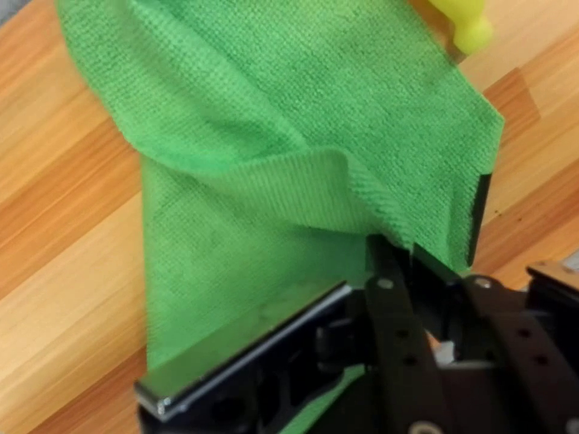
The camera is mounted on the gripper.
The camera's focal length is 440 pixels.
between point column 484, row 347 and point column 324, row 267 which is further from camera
Point column 324, row 267
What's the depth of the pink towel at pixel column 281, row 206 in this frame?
Not visible
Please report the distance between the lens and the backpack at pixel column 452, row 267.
Not found
